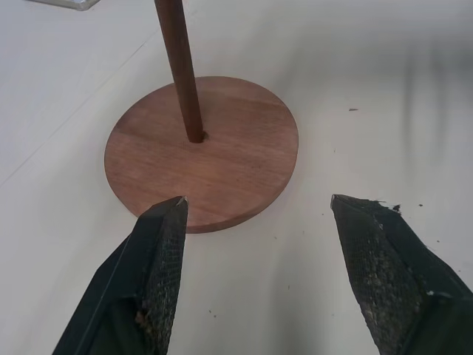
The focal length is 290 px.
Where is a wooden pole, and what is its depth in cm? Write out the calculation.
Position in the image: (182, 69)
Opposite edges: (171, 73), (192, 68)
Span in the image = √((192 - 171)² + (73 - 68)²) = 22 px
Actual span ≈ 1.2 cm
Distance = focal length × actual span / span in the image = 290 × 1.2 / 22 = 15.8 cm
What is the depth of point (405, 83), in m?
0.245
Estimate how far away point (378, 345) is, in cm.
7.4
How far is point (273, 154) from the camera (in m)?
0.202
